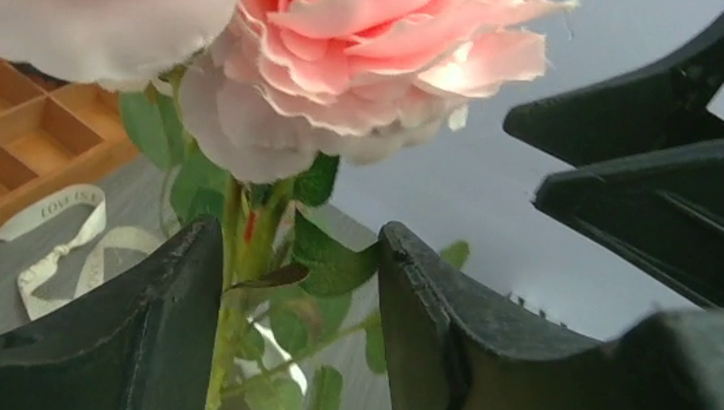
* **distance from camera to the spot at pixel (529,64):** 0.117 m.
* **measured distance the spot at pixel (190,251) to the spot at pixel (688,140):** 0.255 m.
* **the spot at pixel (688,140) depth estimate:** 0.287 m.
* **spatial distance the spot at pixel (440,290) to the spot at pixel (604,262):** 0.673 m.
